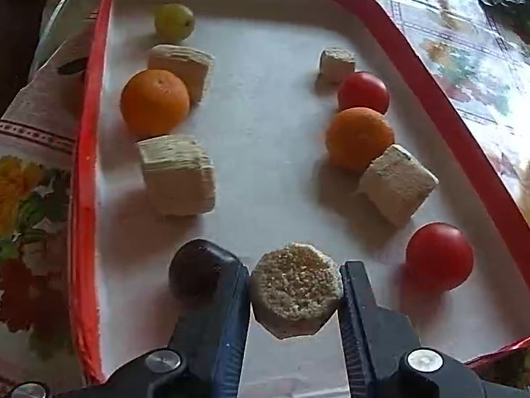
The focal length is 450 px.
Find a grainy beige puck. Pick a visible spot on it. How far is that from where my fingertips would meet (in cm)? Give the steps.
Where the fingertips would meet: pixel (290, 276), depth ≈ 13.1 cm
Grainy beige puck: pixel (296, 290), depth ≈ 10.4 cm
Forward = object depth − fingertip depth = 10.4 − 13.1 = -2.7 cm
Right of the fingertips ≈ 0.2 cm
Down from the fingertips ≈ -0.4 cm
Distance = √(forward² + right² + down²) = √((-2.7)² + 0.2² + (-0.4)²) = 2.7 cm
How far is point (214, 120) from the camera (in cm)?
24.3
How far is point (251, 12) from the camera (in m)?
0.329
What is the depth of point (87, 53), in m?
0.259
